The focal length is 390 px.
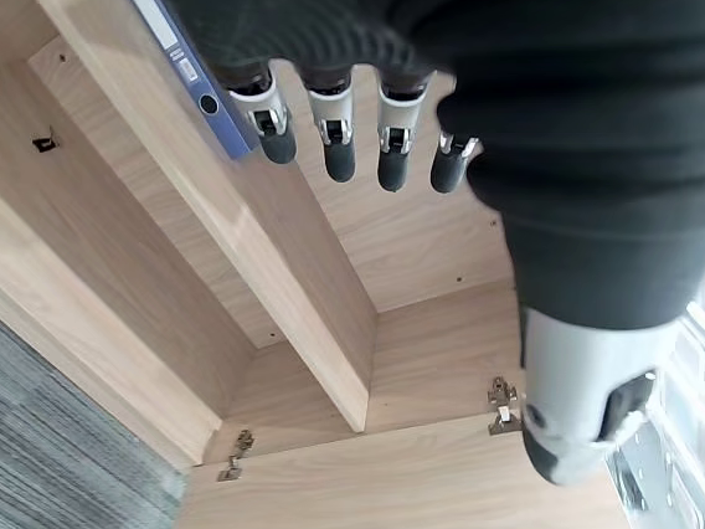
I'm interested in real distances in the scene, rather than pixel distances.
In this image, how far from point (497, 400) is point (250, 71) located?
2.097ft

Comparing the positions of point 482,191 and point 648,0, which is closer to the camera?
point 648,0

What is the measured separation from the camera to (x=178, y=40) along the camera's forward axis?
0.487m

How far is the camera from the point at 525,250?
68 mm

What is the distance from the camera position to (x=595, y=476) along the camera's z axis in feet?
1.607

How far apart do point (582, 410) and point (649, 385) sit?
0.013 metres

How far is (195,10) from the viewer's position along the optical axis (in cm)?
7.8

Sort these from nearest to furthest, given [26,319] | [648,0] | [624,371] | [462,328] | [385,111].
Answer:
[648,0], [624,371], [385,111], [26,319], [462,328]

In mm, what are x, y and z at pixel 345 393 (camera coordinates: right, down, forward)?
(-11, 214, 637)

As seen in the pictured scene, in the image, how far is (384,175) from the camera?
19.2 centimetres

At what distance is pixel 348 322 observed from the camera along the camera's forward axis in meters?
0.731

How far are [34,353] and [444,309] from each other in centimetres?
74.4

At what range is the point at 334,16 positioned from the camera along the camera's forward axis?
69 millimetres

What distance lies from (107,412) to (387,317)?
22.76 inches

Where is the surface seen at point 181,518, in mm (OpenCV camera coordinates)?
(-325, 485, 730)

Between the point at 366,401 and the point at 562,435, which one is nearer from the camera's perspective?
the point at 562,435

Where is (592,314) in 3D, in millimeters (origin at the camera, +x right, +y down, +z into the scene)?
(40, 8, 63)

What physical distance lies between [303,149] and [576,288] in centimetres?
71.6

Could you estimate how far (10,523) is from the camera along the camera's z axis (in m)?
0.553

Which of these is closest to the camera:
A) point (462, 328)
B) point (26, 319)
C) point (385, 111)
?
point (385, 111)

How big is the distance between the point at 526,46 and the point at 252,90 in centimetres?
10.6

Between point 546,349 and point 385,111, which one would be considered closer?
point 546,349

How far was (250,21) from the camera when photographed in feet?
0.253
